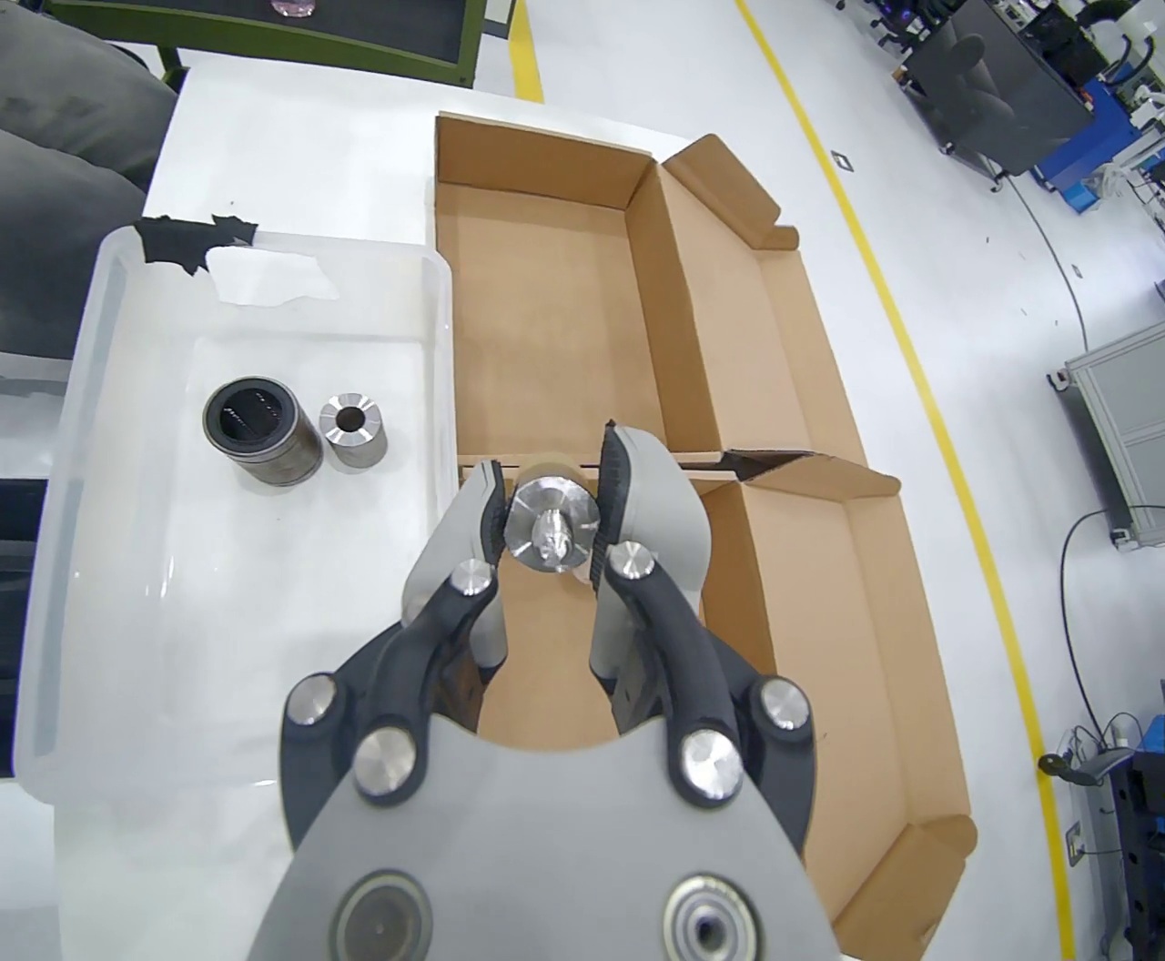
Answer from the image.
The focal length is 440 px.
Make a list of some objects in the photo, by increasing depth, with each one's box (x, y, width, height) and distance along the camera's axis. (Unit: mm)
- clear plastic bin: [15, 228, 441, 575], 271 mm
- brown cardboard box: [435, 116, 541, 845], 438 mm
- green metal cart: [47, 0, 439, 87], 753 mm

